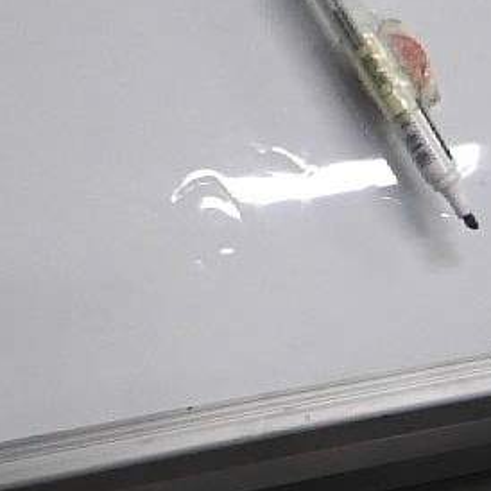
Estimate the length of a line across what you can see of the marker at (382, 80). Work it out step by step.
Actual span ≈ 2.0 cm
Edge pixels: (366, 90), (409, 64)
Span in pixels = sqrt((409 - 366)^2 + (90 - 64)^2) = 50 px
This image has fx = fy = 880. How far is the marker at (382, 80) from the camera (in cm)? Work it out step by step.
Depth = focal length * actual span / span in pixels = 880 * 2.0 / 50 = 35.2 cm
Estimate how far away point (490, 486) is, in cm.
48.8
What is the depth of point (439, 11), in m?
0.370
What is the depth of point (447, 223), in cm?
38.0
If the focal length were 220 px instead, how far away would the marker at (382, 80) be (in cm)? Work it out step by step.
Depth = focal length * actual span / span in pixels = 220 * 2.0 / 50 = 8.8 cm
